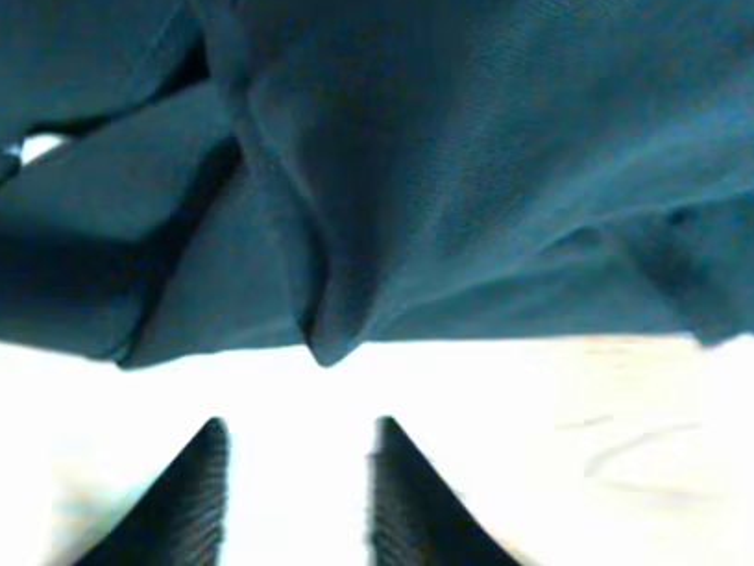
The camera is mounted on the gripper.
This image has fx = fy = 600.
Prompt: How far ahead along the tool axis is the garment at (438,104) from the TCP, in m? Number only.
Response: 0.033

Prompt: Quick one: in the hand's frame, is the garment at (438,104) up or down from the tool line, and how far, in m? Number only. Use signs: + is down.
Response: -0.046

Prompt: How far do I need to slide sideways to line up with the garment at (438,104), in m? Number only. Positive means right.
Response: 0.026

